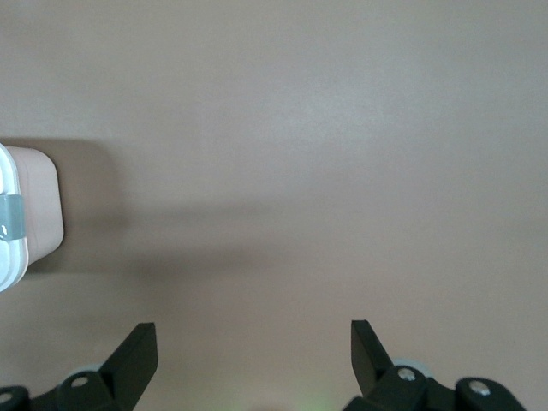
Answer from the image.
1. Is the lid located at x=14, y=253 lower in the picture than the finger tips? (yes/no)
No.
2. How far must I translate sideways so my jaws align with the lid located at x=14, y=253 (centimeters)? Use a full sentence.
Laterally, the lid located at x=14, y=253 lies away from the gripper tips by 33.2 centimeters left.
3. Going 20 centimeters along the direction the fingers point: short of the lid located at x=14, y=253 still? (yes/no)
yes
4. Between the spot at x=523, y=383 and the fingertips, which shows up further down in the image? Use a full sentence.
The spot at x=523, y=383 is further down in the image.
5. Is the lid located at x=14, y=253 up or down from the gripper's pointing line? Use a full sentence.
For pointing at the lid located at x=14, y=253, the required vertical shift in gripper coordinates is down.
